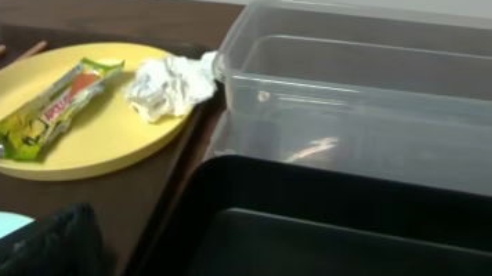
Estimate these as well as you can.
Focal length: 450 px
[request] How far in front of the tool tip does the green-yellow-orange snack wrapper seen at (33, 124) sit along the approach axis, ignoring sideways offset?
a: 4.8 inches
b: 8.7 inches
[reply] b
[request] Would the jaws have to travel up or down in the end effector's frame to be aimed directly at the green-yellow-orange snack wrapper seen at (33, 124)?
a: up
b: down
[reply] b
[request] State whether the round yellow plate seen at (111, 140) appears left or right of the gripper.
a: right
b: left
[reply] b
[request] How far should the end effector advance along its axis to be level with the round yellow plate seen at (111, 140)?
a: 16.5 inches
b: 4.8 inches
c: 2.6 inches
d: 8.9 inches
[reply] d
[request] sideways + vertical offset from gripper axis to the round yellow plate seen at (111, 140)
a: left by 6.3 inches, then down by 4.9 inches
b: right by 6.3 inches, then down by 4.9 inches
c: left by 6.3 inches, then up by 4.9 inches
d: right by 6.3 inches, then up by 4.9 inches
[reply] a
